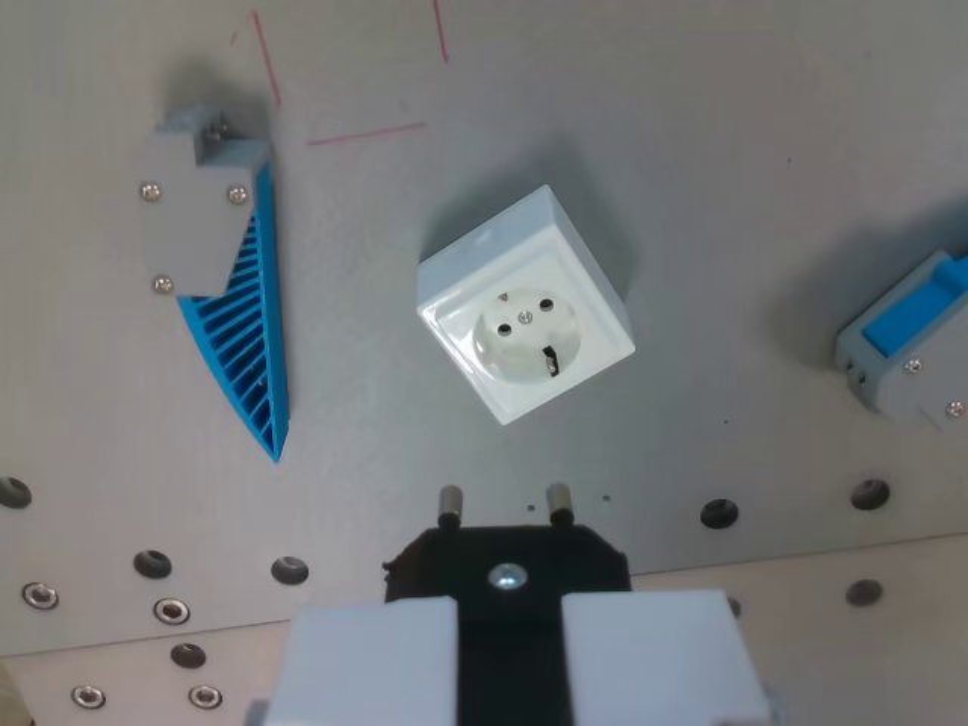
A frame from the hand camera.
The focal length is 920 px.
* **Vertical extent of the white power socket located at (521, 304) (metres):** 0.050
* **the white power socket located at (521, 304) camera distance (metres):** 0.349
